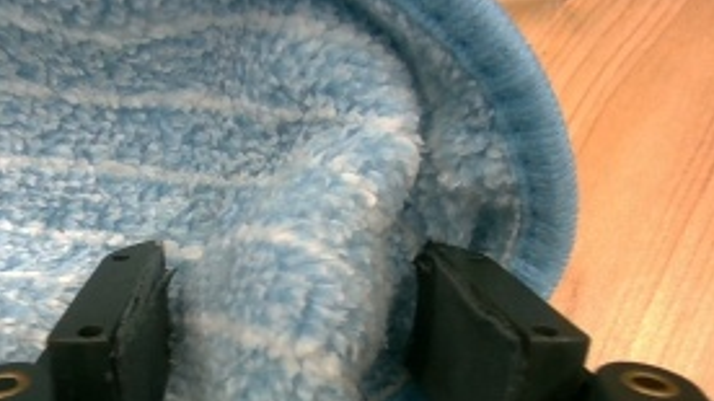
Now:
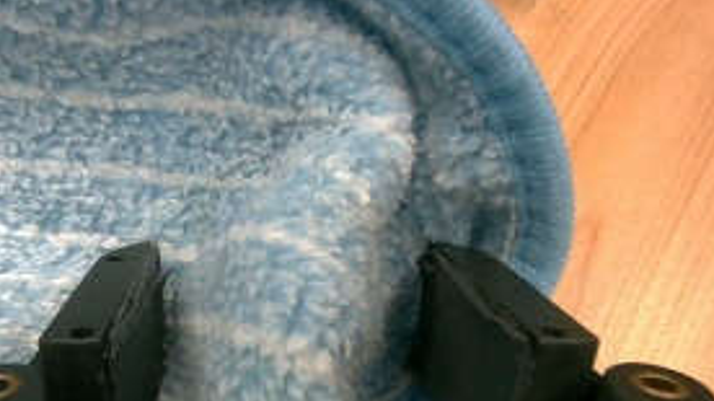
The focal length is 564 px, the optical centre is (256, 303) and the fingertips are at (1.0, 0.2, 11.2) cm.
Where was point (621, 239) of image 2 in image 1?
[627, 245]
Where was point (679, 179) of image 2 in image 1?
[683, 188]
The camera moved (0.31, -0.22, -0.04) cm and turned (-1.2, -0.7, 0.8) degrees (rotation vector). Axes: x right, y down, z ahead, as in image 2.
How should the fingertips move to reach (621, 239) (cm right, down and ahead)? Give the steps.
Match in image 1: (627, 245)
Lens distortion: small
Without the rotation = (627, 245) rotated by (1.2, 0.7, -0.8) degrees = (637, 227)
Shift in x = 637 - 621 = 16 px
Pixels from centre = 637 - 256 = 381 px
Depth = (focal length * move right - pixels from centre * move ahead) / shift = (564 * 0.31 - 381 * (-0.04)) / 16 = (174.84 - (-15.24)) / 16 = 190.08 / 16 = 11.9 cm
Right of the camera = (x - centre x) * depth / focal length = (621 - 256) * 11.9 / 564 = 7.7 cm
Down from the camera = (y - centre y) * depth / focal length = (239 - 303) * 11.9 / 564 = -1.4 cm
From the fingertips = (right, down, depth) - fingertips = (7.7, -1.4, 11.9) - (1.0, 0.2, 11.2) = (6.7, -1.6, 0.7) cm
Between the fingers? no
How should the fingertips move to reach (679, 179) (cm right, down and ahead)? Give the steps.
Match in image 1: (683, 188)
Lens distortion: small
Without the rotation = (683, 188) rotated by (1.2, 0.7, -0.8) degrees = (694, 168)
Shift in x = 694 - 679 = 15 px
Pixels from centre = 694 - 256 = 438 px
Depth = (focal length * move right - pixels from centre * move ahead) / shift = (564 * 0.31 - 438 * (-0.04)) / 15 = (174.84 - (-17.52)) / 15 = 192.36 / 15 = 12.8 cm
Right of the camera = (x - centre x) * depth / focal length = (679 - 256) * 12.8 / 564 = 9.6 cm
Down from the camera = (y - centre y) * depth / focal length = (179 - 303) * 12.8 / 564 = -2.8 cm
From the fingertips = (right, down, depth) - fingertips = (9.6, -2.8, 12.8) - (1.0, 0.2, 11.2) = (8.6, -3.0, 1.6) cm
Between the fingers? no
